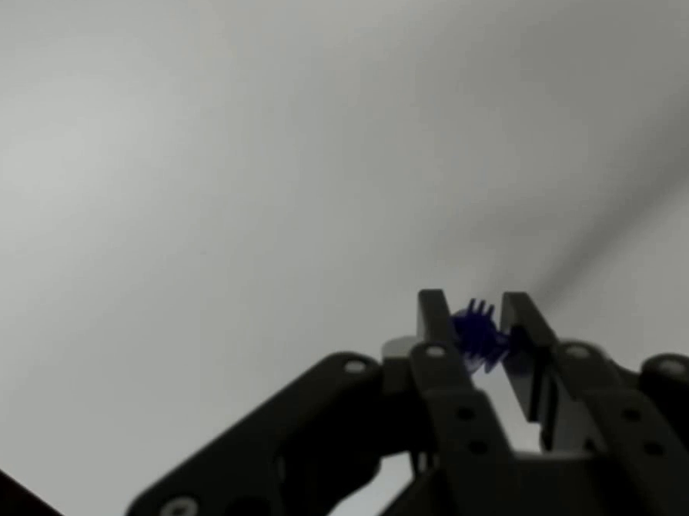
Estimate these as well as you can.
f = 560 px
sensor-to-surface at x=577, y=391 distance: 0.108 m
camera depth of the surface at x=167, y=343: 0.351 m
the surface at x=503, y=487 depth estimate: 0.077 m
the surface at x=175, y=37 vs the surface at x=264, y=246 closest: The surface at x=175, y=37
the surface at x=13, y=351 distance to camera: 0.379 m
depth reading for the surface at x=92, y=133: 0.293 m
Euclidean the surface at x=264, y=246–the surface at x=175, y=37: 0.109 m
